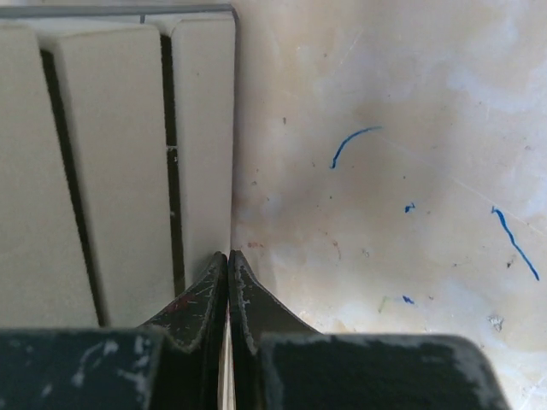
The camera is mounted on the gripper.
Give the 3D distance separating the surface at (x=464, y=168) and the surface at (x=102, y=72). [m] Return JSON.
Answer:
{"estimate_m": 0.097}
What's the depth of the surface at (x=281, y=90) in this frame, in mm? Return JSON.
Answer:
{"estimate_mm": 123}
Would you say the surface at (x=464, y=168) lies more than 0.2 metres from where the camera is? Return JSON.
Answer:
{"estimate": false}
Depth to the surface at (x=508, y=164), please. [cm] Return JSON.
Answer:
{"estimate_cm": 10.2}
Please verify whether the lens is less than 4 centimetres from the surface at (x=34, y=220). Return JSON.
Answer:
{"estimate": false}
